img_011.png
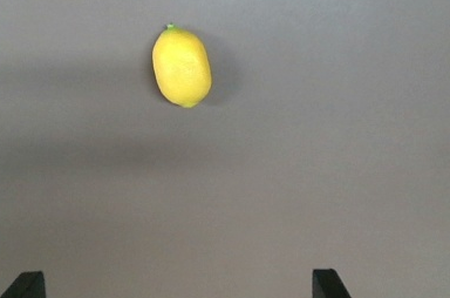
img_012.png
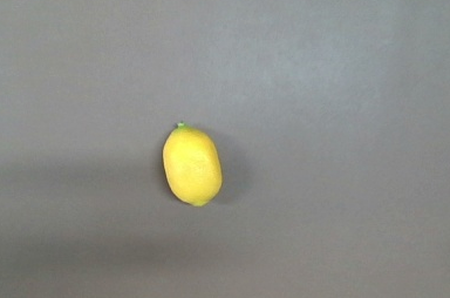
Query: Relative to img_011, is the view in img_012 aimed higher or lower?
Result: higher
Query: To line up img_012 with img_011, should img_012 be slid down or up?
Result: up
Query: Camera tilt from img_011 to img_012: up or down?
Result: up
